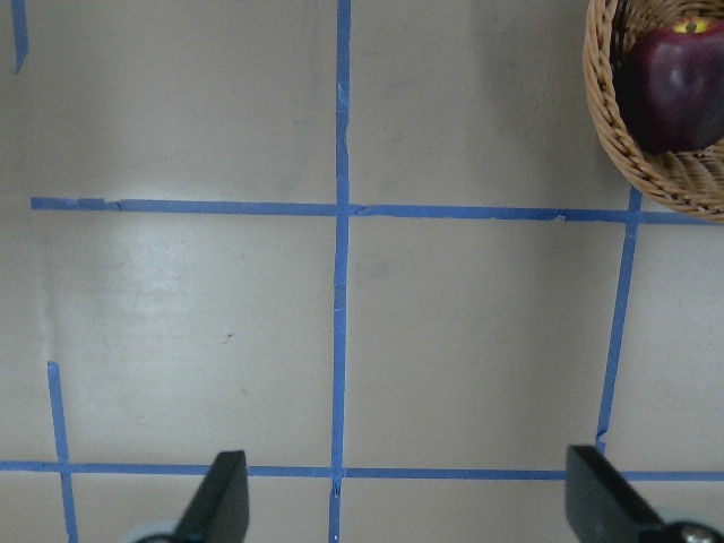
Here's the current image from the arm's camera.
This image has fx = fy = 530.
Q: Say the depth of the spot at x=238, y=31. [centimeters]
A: Roughly 38.7 centimetres from the viewpoint.
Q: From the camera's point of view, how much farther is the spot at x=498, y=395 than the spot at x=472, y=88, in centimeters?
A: Approximately 6.1 centimetres.
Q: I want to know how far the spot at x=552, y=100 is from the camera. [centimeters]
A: Depth: 40.2 centimetres.
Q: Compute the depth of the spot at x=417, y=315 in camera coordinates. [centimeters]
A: That's 44.1 centimetres.
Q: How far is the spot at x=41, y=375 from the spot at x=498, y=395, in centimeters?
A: Around 39.5 centimetres, point to point.
